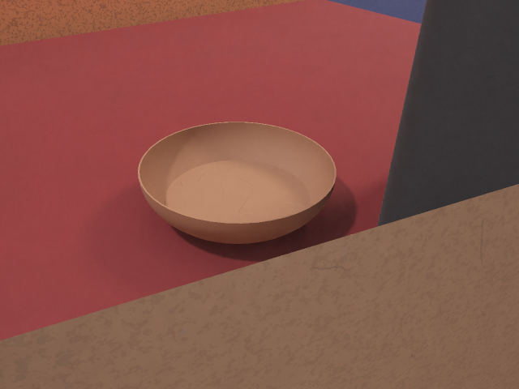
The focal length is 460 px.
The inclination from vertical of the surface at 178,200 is 90°.
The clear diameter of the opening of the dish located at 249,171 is 12 centimetres.
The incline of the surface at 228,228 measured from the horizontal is 83°.
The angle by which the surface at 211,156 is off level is 45°.
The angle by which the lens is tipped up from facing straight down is 56°.
